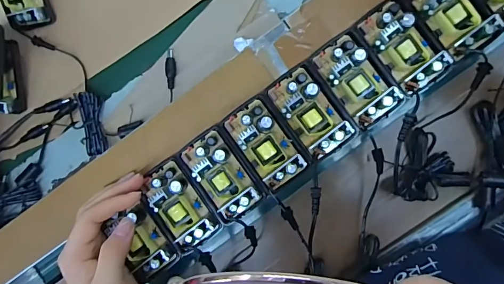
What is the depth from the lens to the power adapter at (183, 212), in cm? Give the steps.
Edge pixels: (151, 172), (204, 242)
Actual size across the view ≈ 7.9 cm
Size in the image = √((204 − 151)² + (242 − 172)²) = 88 px
Focal length ≈ 370 px
Depth = focal length × actual size / size in the image = 370 × 7.9 / 88 = 33.2 cm
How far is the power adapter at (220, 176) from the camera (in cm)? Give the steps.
Edge pixels: (194, 140), (246, 213)
Actual size across the view ≈ 8.0 cm
Size in the image = √((246 − 194)² + (213 − 140)²) = 90 px
Depth = focal length × actual size / size in the image = 370 × 8.0 / 90 = 32.9 cm
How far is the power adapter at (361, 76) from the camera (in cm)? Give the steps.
Edge pixels: (327, 44), (387, 115)
Actual size across the view ≈ 8.0 cm
Size in the image = √((387 − 327)² + (115 − 44)²) = 93 px
Depth = focal length × actual size / size in the image = 370 × 8.0 / 93 = 31.8 cm
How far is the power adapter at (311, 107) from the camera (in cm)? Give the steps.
Edge pixels: (280, 77), (338, 148)
Actual size across the view ≈ 8.1 cm
Size in the image = √((338 − 280)² + (148 − 77)²) = 92 px
Depth = focal length × actual size / size in the image = 370 × 8.1 / 92 = 32.6 cm
